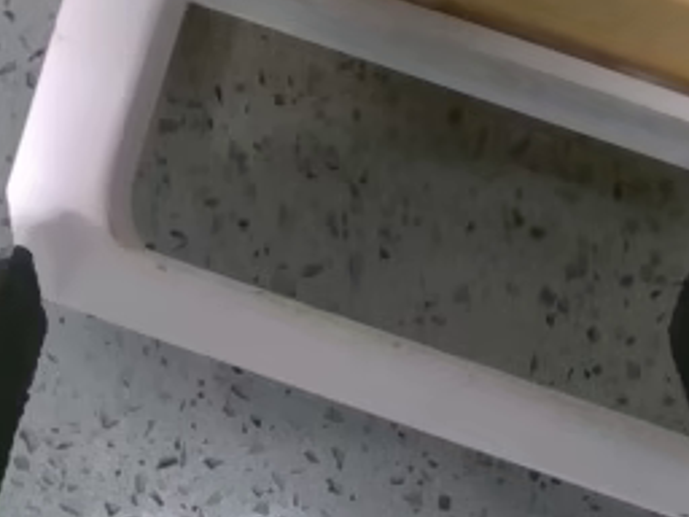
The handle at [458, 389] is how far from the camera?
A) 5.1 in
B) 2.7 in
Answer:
A) 5.1 in
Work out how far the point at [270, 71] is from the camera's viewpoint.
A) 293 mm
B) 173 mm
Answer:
B) 173 mm
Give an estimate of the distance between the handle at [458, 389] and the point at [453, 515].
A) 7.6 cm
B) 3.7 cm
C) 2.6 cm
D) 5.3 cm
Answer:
D) 5.3 cm
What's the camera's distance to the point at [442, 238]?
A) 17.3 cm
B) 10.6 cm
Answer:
A) 17.3 cm
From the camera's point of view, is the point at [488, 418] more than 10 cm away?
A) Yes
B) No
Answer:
A) Yes
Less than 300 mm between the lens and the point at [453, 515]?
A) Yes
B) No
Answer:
A) Yes
